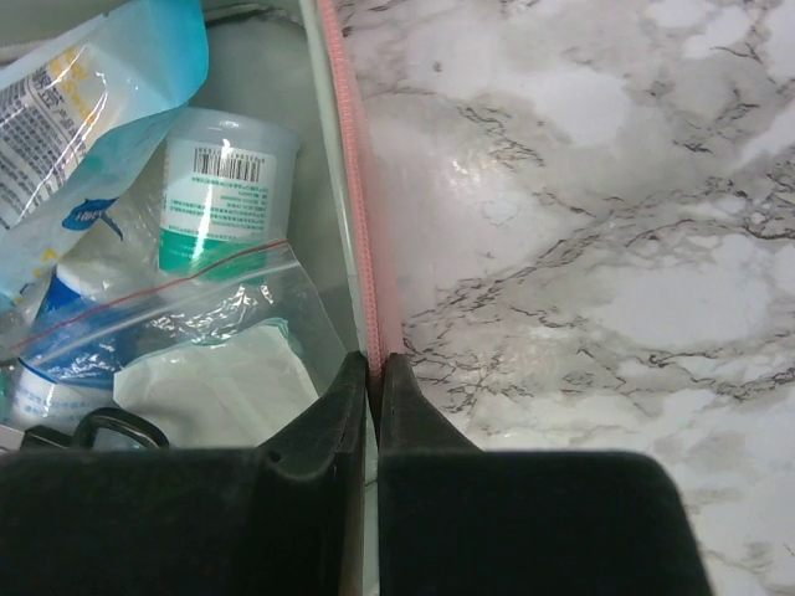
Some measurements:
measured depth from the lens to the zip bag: 16.9 centimetres.
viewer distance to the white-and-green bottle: 16.2 centimetres.
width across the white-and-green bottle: 4.2 centimetres.
